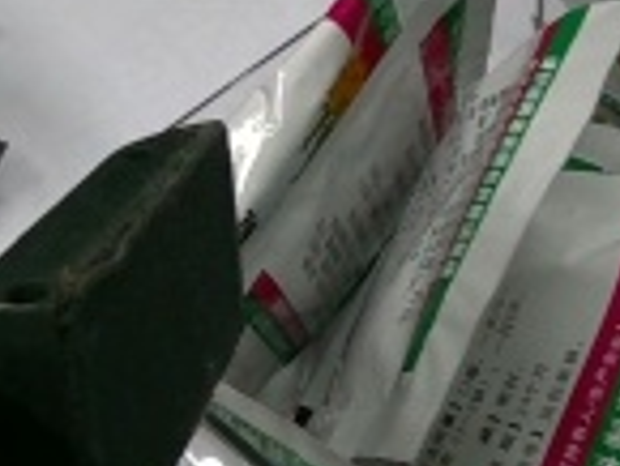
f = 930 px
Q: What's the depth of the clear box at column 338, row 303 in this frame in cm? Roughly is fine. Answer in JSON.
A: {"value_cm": null}
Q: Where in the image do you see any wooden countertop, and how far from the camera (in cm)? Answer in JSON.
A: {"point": null, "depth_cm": null}
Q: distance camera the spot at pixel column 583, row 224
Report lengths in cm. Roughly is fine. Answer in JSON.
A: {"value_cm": 15}
